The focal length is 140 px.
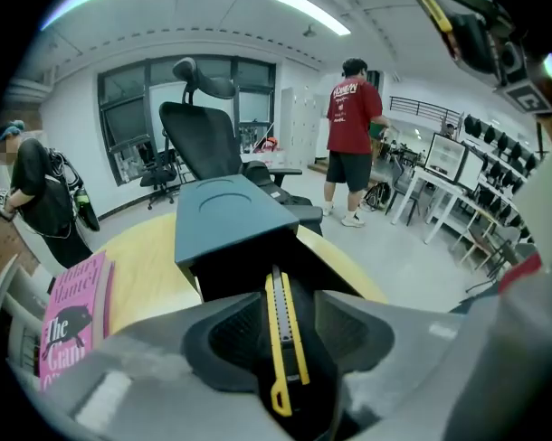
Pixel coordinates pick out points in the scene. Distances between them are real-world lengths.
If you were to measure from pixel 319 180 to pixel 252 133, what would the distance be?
187.7 centimetres

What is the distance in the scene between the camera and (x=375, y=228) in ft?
4.586

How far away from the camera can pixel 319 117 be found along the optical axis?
8.752 feet

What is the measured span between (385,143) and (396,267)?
22.205 feet

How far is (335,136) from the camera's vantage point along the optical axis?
1.019 m

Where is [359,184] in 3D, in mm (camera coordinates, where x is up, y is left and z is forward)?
(322, -739, 1068)

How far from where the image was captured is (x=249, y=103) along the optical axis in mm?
2410

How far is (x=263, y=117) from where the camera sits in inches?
107.60

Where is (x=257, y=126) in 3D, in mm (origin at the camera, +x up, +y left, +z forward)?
(2164, 448, 2798)

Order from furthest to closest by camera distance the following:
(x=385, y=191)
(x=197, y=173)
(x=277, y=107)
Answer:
(x=277, y=107)
(x=385, y=191)
(x=197, y=173)

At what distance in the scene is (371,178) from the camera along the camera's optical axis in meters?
2.259

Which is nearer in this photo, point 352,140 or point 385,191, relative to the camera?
point 352,140

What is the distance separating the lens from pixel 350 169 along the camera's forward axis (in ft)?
3.425

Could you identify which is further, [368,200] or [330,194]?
[368,200]

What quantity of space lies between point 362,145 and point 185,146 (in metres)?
1.172

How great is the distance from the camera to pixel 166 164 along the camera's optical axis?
68.17 inches

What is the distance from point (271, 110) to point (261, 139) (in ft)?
2.431
